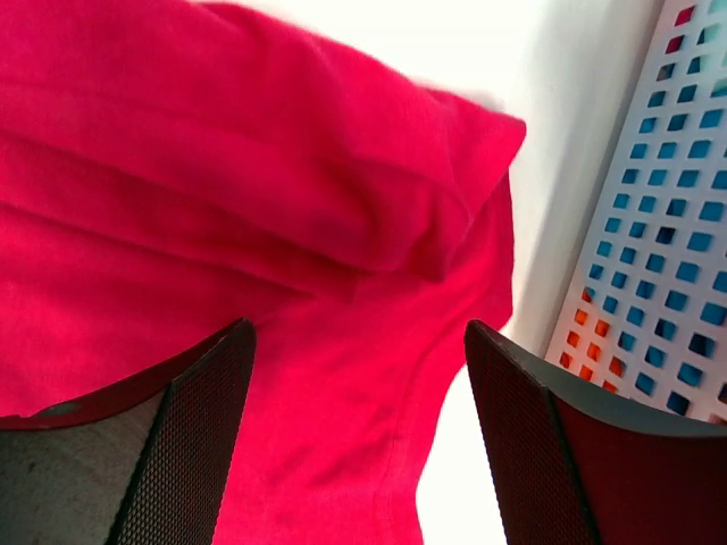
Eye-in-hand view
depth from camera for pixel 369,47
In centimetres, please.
Pixel 369,47 sits about 14.5 centimetres away.
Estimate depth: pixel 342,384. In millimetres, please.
I'd say 176 millimetres.
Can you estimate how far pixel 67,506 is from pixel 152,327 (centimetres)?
Around 8.6 centimetres.
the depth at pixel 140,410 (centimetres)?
7.5 centimetres, roughly.
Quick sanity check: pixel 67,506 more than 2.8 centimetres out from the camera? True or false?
True
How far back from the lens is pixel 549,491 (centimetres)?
Maybe 8.1 centimetres.
